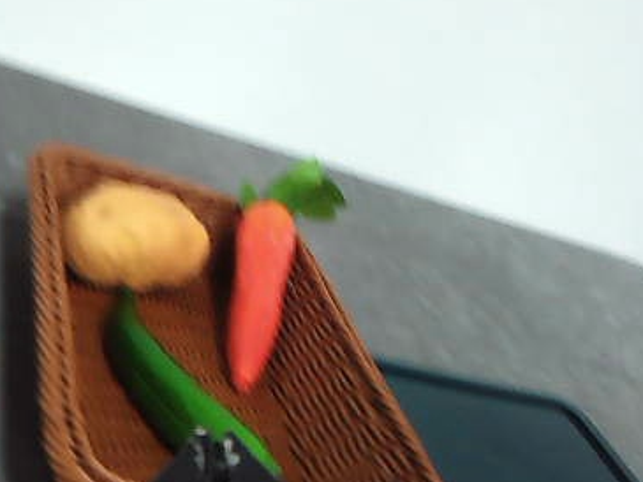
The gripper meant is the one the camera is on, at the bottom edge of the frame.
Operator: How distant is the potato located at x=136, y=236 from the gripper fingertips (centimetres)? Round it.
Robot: roughly 34 centimetres
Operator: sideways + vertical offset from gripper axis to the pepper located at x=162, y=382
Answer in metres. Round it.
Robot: left: 0.03 metres, then down: 0.11 metres
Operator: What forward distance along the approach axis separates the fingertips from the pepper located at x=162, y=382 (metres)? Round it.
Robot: roughly 0.24 metres
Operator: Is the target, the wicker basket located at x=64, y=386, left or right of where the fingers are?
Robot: left
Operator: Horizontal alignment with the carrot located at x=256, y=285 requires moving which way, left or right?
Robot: right
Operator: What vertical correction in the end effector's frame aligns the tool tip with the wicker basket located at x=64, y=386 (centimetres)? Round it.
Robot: down: 8 centimetres
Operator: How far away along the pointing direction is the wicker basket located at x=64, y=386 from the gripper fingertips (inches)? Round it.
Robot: roughly 7 inches
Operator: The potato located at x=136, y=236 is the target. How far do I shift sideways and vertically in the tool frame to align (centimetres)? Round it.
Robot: left: 5 centimetres, then down: 6 centimetres
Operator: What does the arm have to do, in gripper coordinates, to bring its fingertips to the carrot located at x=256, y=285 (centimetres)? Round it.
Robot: right: 2 centimetres, then down: 9 centimetres, then forward: 35 centimetres
